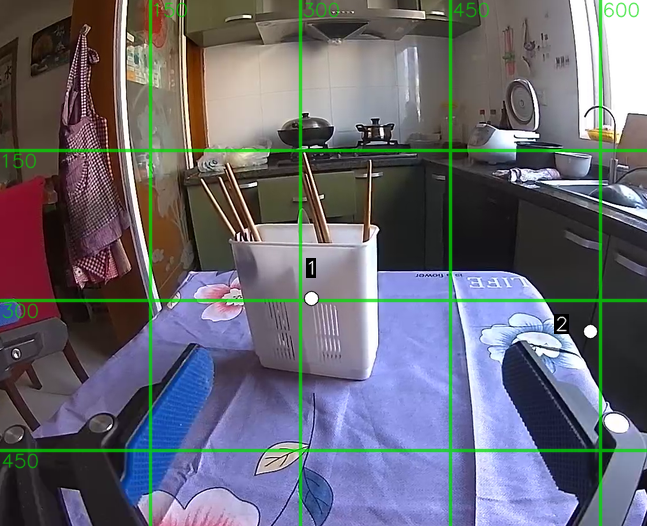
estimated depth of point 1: 343 mm
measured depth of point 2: 671 mm
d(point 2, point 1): 738 mm
